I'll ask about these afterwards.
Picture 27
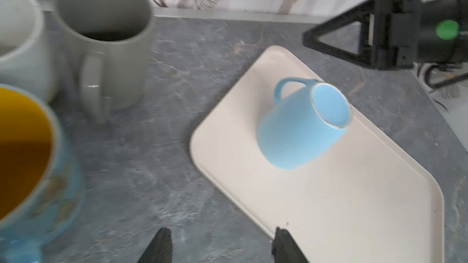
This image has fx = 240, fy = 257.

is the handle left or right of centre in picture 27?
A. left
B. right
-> A
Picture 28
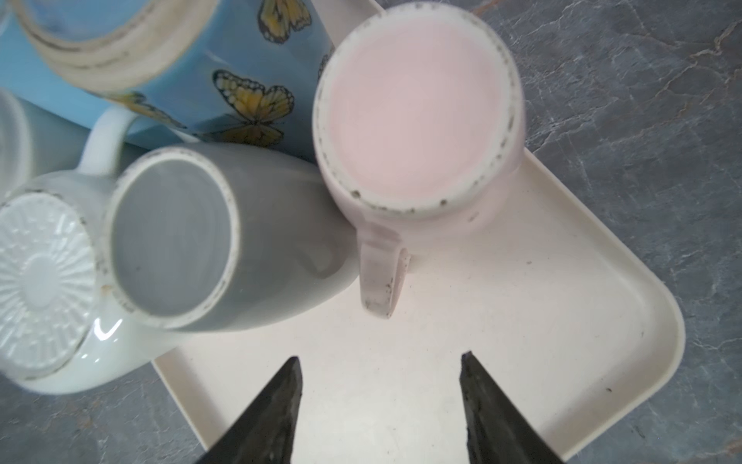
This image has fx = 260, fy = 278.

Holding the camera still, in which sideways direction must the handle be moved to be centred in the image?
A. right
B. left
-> A
